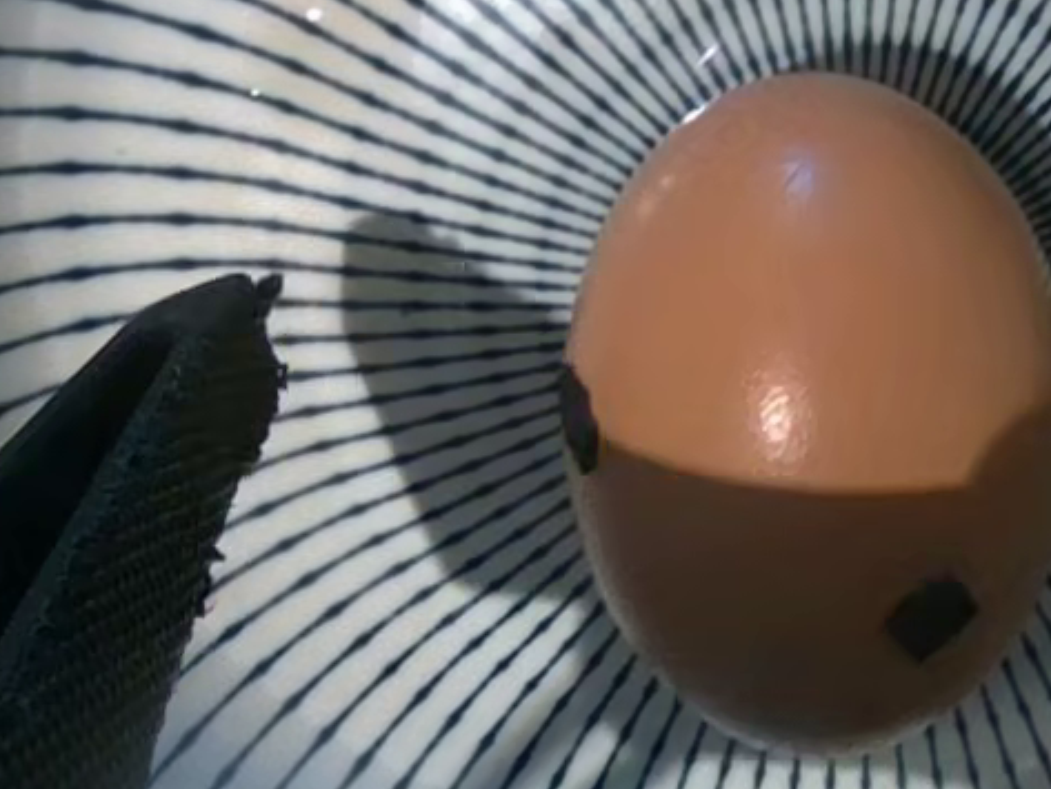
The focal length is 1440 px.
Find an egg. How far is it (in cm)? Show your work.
Location: (814, 403)
Endpoints: (664, 681), (975, 147)
Size in the image = sqrt((975 - 664)**2 + (681 - 147)**2) = 618 px
True size ~ 5.1 cm
Depth = focal length * true size / size in the image = 1440 * 5.1 / 618 = 11.9 cm
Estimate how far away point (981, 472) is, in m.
0.112
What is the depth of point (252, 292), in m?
0.119
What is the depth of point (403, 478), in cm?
15.7
